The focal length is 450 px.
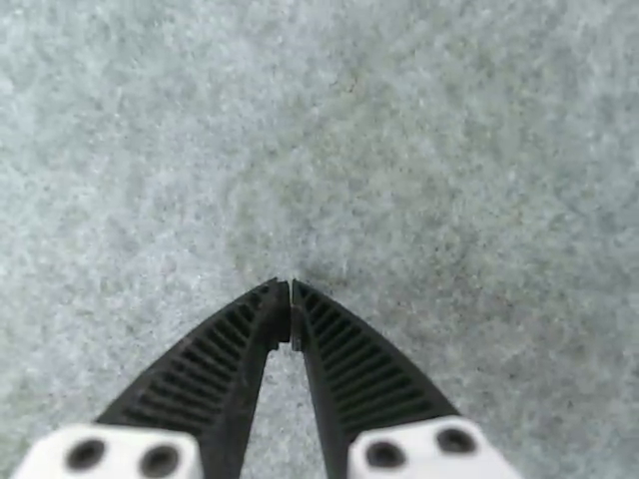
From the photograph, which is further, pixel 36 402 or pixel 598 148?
pixel 36 402

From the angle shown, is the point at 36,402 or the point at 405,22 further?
the point at 36,402

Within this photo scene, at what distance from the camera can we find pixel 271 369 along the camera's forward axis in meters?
0.131

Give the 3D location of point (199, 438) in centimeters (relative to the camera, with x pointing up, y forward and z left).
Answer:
(-3.5, 7.8, 2.0)

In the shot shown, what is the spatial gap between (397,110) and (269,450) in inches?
4.08

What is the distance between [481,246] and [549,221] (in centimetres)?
1.8

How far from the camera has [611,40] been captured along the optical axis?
0.109 meters

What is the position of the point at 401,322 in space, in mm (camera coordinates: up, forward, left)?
(-25, 125, -24)

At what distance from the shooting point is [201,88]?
0.389ft

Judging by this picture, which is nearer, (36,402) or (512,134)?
(512,134)

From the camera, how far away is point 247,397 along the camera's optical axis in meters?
0.097

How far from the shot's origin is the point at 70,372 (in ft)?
0.444

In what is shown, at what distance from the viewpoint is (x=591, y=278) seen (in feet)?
0.391

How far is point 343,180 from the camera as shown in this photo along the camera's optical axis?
0.394 ft

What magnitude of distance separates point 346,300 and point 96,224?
73 millimetres

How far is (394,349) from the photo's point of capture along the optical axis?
0.099 meters

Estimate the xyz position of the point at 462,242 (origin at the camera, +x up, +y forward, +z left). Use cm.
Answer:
(-0.2, 12.0, -3.9)

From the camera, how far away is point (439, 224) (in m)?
0.120

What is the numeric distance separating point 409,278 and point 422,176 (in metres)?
0.028

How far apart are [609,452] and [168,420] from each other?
4.79 inches

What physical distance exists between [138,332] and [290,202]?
5.9 centimetres
